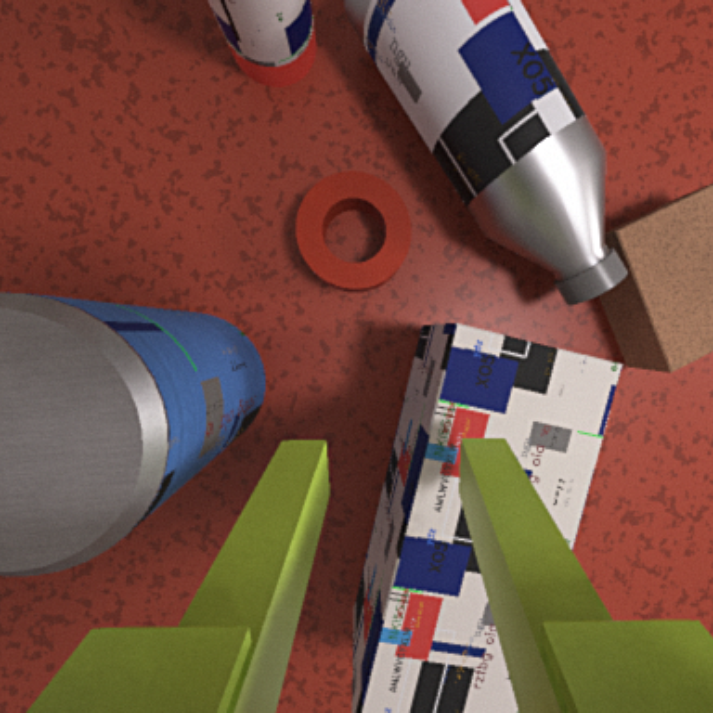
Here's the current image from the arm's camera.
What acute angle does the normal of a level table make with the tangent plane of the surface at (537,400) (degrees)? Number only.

90

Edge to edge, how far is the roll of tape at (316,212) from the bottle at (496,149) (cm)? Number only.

2.5

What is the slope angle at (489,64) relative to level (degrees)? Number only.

16

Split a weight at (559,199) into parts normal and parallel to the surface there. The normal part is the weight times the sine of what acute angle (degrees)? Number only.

57

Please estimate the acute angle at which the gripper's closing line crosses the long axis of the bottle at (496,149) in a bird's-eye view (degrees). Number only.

56

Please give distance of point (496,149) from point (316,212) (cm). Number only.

8.7

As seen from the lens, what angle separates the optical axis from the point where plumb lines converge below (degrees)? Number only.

4

